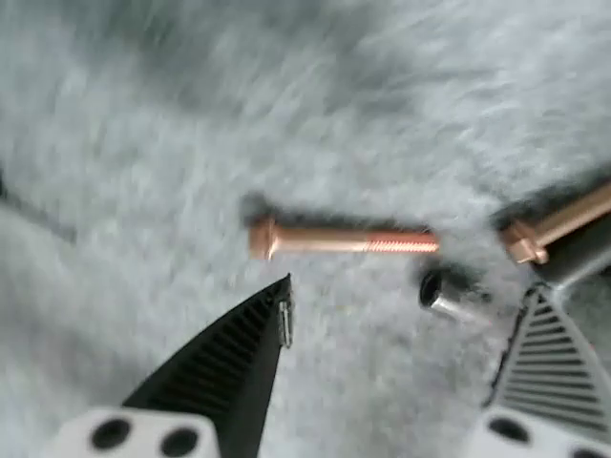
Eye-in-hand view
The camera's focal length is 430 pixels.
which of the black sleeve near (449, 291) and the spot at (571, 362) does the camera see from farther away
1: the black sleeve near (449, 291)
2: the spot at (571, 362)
1
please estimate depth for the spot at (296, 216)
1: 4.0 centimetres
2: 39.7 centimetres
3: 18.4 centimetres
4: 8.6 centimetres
3
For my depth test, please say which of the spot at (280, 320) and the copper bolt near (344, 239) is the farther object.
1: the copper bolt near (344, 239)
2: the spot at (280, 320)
1
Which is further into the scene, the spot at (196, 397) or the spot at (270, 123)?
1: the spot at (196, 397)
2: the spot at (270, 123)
2
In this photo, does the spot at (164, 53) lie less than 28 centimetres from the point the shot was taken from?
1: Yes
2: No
1
